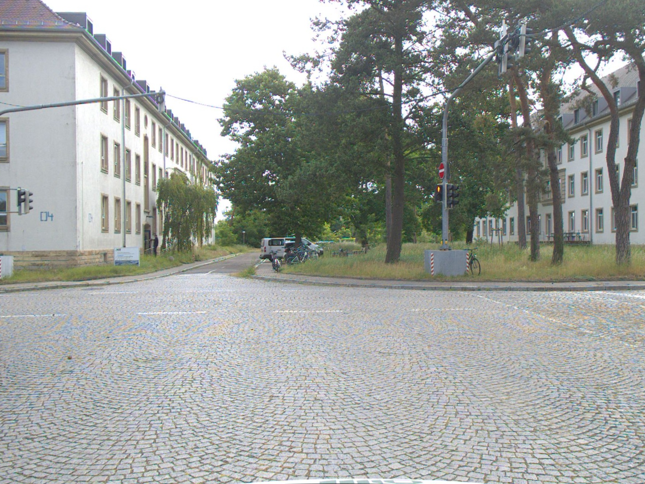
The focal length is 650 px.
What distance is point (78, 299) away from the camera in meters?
18.0

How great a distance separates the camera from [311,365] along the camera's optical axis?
8.06 metres

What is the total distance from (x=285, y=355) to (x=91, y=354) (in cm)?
268

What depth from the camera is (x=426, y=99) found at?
3098cm

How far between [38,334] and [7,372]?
3.37 meters

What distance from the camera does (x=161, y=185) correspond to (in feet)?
175

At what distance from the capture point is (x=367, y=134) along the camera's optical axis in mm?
31282

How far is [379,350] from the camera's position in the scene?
9.19m

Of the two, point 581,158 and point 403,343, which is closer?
point 403,343

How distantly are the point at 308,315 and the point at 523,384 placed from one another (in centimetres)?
704

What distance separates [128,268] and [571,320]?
82.7ft

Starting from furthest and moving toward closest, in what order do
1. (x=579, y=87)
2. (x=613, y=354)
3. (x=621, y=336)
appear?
(x=579, y=87)
(x=621, y=336)
(x=613, y=354)

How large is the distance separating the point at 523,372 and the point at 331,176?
796 inches

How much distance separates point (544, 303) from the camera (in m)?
15.6

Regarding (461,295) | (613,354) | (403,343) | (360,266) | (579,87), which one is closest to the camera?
(613,354)

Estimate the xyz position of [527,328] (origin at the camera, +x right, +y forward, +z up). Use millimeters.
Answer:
(3613, 11407, -1443)

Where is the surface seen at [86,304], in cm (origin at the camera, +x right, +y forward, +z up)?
(-580, 1614, -147)

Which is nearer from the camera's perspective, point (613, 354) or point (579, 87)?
point (613, 354)

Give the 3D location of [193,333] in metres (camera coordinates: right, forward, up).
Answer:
(-2.16, 10.91, -1.46)

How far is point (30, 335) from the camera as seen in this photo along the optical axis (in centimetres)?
1096

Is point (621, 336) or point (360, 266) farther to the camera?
point (360, 266)

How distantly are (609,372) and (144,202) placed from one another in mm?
46778

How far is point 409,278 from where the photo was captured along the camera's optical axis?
24.4 metres
